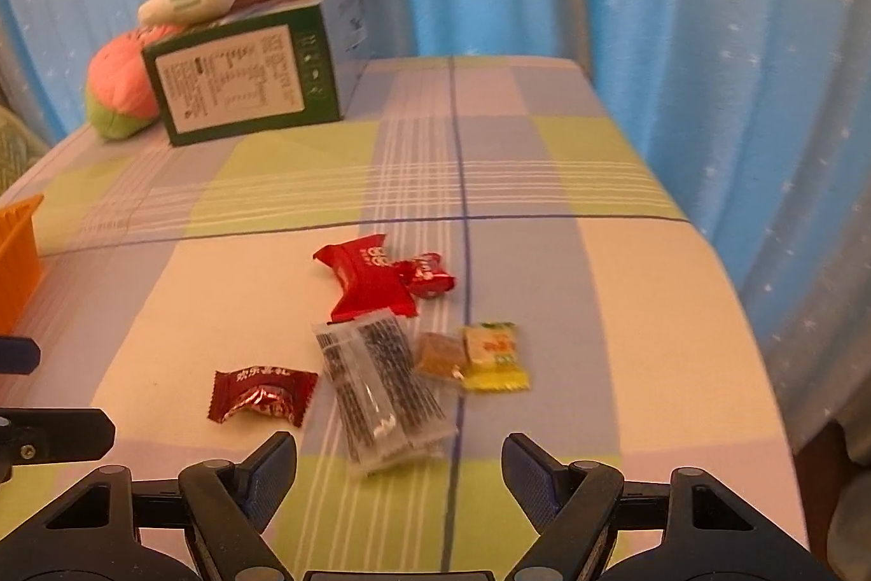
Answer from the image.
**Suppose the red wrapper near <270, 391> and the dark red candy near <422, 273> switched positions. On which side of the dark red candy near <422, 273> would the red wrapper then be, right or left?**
right

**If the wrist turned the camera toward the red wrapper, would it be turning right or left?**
left

